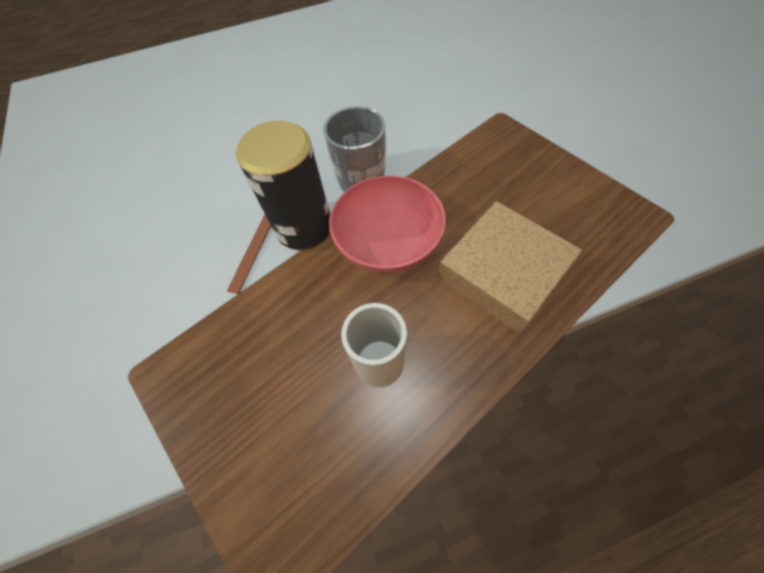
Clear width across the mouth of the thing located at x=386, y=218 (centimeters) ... 11.5
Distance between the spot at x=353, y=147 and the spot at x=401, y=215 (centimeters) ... 9.2
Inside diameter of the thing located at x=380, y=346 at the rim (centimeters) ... 4.2
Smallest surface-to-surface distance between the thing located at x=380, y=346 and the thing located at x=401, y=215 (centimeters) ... 5.8
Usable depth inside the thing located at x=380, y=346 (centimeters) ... 7.5
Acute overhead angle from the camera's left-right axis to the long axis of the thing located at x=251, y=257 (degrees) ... 76
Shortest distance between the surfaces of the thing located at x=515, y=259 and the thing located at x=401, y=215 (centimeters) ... 1.3
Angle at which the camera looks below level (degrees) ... 62
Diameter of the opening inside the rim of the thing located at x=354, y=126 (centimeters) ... 6.0
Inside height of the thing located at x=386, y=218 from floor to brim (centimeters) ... 3.2
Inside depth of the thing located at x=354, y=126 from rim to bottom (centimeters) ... 7.3
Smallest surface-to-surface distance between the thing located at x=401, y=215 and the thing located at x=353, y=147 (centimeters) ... 0.5
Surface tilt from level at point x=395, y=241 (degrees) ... 0
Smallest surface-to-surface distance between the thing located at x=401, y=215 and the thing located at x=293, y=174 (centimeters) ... 0.5
